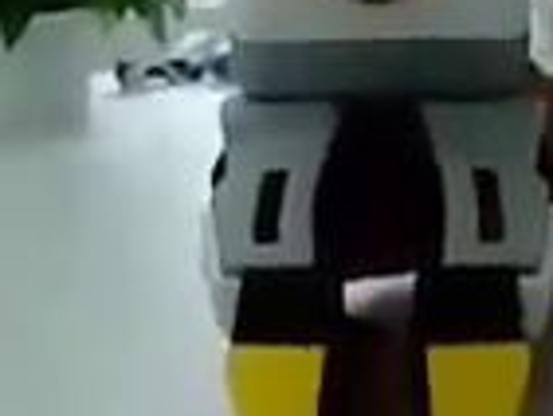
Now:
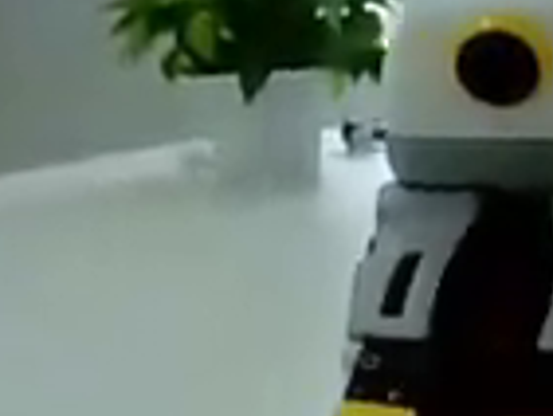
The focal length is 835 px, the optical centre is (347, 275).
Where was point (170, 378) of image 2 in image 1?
out of view
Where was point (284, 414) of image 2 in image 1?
[14, 366]
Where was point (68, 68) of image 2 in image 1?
out of view
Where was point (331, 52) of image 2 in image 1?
out of view
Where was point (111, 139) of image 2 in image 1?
out of view
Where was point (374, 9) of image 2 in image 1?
out of view
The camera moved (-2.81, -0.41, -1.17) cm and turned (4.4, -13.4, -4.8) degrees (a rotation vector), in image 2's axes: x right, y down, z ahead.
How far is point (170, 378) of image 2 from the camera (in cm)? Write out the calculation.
Same point in image 1: out of view, so can't triangulate
Estimated depth ≈ 32.2 cm
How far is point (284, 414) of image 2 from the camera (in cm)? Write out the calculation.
Same point in image 1: (14, 366)
Lens distortion: too large to triangulate
Estimated depth ≈ 28.4 cm
